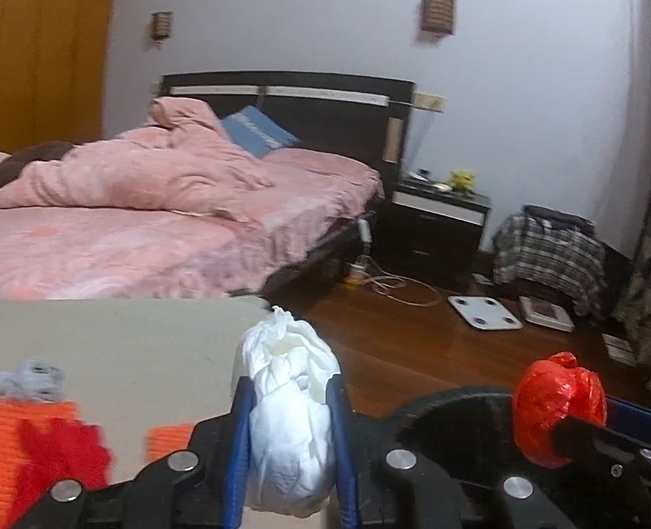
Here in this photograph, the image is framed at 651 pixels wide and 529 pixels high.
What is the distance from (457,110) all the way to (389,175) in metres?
0.561

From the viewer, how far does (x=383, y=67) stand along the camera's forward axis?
6.794 feet

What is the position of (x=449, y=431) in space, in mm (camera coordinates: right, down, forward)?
(125, 161, 343)

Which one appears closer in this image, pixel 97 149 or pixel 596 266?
pixel 97 149

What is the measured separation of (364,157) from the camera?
2.204 m

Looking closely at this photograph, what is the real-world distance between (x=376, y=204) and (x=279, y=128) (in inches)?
31.67

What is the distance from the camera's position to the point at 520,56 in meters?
1.749

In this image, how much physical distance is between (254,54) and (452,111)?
1.352 meters

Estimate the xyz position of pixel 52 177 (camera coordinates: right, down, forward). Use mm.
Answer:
(-838, -288, 971)

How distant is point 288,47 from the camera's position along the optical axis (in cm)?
224.0

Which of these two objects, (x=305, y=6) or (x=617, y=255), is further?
(x=305, y=6)

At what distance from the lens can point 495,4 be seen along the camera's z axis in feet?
5.592

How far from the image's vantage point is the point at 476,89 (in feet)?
6.271

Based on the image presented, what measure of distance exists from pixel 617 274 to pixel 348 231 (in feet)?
4.861

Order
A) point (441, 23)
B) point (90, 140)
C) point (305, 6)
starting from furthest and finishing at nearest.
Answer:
1. point (90, 140)
2. point (305, 6)
3. point (441, 23)

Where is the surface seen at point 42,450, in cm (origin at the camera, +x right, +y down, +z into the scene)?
(-20.6, 13.6, 20.5)

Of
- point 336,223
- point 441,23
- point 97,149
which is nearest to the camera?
point 97,149

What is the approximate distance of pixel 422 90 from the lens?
2031 mm

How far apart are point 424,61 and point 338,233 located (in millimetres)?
1223

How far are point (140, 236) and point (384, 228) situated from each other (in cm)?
135.9

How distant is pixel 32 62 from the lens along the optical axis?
84.79 inches

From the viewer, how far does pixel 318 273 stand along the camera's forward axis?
150.0cm
